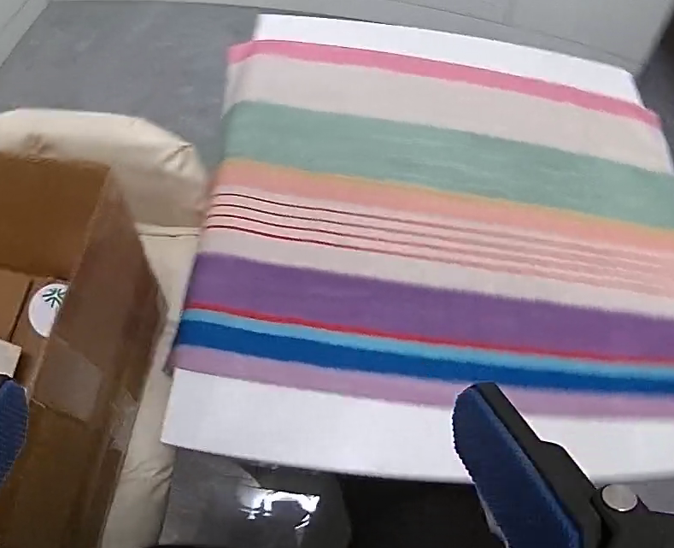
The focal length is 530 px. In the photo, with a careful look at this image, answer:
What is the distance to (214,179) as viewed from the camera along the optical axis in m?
0.520

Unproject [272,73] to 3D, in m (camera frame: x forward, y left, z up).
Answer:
(0.591, 0.072, 0.238)

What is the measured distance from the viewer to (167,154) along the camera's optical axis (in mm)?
473

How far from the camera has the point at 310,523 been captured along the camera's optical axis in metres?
0.854

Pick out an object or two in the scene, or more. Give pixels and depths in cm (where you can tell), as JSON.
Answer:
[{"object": "white table", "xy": [320, 447], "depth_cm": 42.2}, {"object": "compact", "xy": [49, 306]}, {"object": "box", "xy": [81, 379], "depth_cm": 31.0}, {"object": "striped cloth", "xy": [448, 250], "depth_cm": 50.8}]

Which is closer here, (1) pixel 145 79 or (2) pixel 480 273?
(2) pixel 480 273

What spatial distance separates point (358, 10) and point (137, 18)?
0.621 meters

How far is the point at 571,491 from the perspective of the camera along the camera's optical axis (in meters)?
0.081

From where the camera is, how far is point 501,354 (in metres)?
0.467

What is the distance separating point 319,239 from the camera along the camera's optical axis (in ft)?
1.643

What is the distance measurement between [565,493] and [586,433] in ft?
1.393

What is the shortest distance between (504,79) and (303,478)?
71.2 centimetres

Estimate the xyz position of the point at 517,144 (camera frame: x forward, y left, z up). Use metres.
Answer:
(0.575, -0.213, 0.144)

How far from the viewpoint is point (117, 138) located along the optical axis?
18.01 inches

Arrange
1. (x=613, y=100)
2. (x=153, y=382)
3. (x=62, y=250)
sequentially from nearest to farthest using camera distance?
(x=62, y=250)
(x=153, y=382)
(x=613, y=100)

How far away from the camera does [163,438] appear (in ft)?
1.349

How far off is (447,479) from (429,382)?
8.6cm

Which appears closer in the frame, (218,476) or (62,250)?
(62,250)
